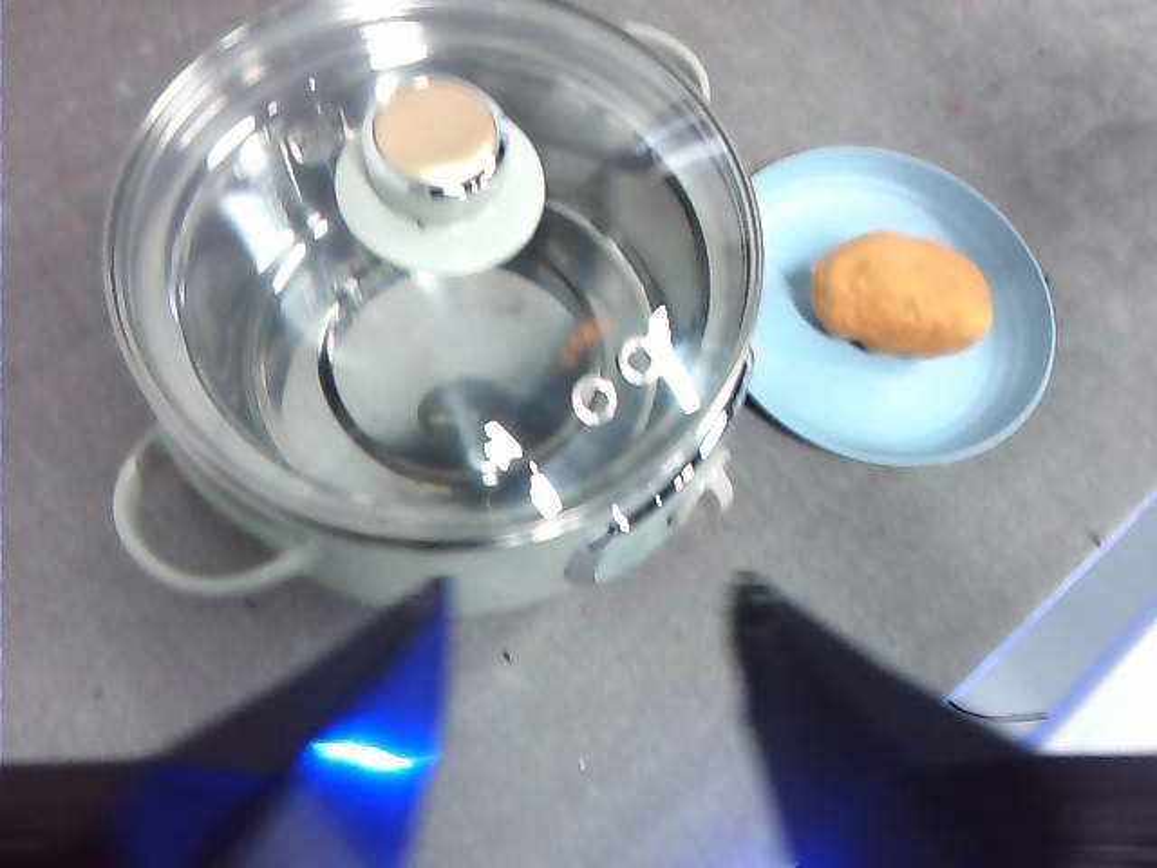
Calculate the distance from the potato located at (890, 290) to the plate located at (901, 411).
7.0 centimetres.
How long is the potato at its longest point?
8.9 centimetres.
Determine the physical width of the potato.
6.3 centimetres.
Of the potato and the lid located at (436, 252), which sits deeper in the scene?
The potato.
